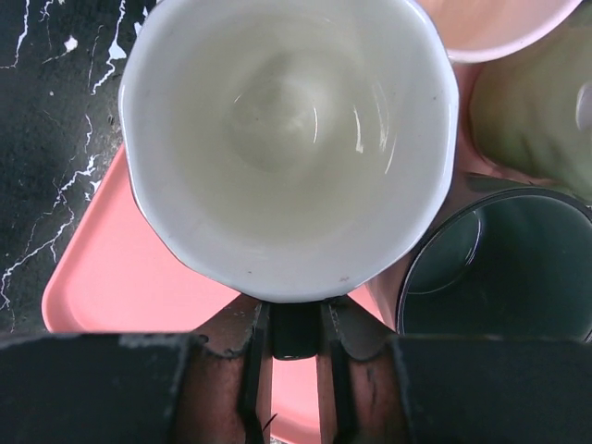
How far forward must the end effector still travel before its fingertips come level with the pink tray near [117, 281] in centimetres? around 2.8 centimeters
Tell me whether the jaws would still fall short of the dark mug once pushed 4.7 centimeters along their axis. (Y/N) N
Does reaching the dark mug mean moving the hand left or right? right
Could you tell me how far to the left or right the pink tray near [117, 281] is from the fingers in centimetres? 10.2 centimeters to the left
